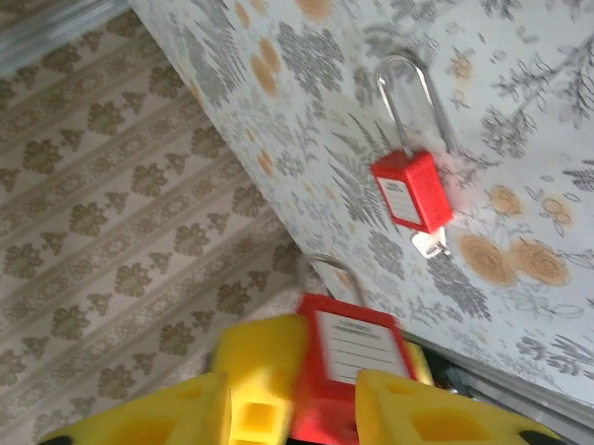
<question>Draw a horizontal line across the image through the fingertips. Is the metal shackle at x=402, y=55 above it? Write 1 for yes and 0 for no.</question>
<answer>1</answer>
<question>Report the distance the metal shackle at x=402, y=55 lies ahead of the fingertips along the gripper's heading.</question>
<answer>14.5 centimeters</answer>
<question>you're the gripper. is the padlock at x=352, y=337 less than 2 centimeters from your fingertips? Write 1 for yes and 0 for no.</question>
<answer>0</answer>
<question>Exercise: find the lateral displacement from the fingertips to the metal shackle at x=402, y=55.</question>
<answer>right by 5.6 centimeters</answer>
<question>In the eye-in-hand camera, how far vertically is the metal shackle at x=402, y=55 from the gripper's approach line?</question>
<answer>up by 7.1 centimeters</answer>
